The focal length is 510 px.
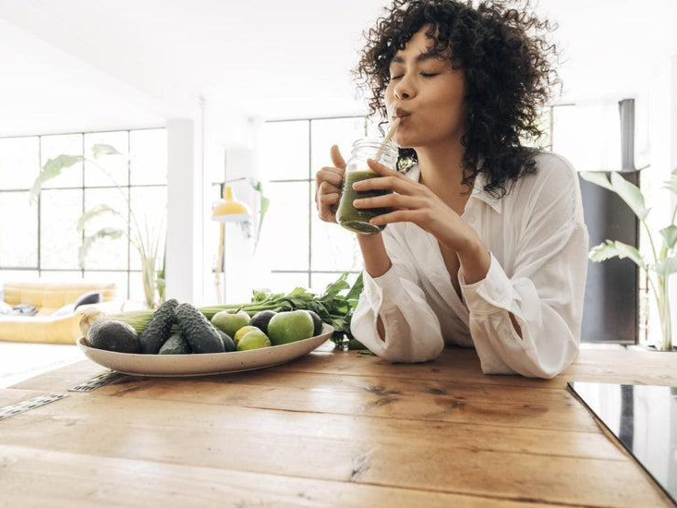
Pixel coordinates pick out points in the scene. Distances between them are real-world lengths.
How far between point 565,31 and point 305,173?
13.8ft

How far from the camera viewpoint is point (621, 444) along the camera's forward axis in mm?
617

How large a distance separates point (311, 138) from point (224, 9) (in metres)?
3.57

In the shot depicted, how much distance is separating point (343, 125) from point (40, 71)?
394 centimetres

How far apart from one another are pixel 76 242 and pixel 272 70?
533 centimetres

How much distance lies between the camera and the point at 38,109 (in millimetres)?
7123

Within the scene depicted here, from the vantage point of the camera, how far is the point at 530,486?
0.50m

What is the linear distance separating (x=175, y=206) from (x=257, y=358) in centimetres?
548

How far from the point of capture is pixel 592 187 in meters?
6.62

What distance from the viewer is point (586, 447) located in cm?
61

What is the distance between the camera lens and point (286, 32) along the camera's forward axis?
4683 mm

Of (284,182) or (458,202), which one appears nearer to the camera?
(458,202)

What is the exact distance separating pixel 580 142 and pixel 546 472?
7229 mm

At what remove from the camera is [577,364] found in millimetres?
1121

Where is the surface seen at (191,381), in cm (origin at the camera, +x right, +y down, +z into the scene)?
(-27, 23, 93)

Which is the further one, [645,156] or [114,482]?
[645,156]

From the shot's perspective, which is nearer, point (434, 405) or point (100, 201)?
point (434, 405)

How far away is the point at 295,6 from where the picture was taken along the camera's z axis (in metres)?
4.20

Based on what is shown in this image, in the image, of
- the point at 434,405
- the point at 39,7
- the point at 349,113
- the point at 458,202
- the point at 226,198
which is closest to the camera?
the point at 434,405

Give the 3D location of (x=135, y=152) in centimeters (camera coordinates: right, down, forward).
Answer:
(-332, -165, 830)

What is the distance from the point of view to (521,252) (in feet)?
3.75

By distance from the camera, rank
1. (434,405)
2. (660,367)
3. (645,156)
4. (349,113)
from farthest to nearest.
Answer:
(349,113)
(645,156)
(660,367)
(434,405)

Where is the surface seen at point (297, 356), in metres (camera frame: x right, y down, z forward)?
(-0.08, 0.21, 1.06)
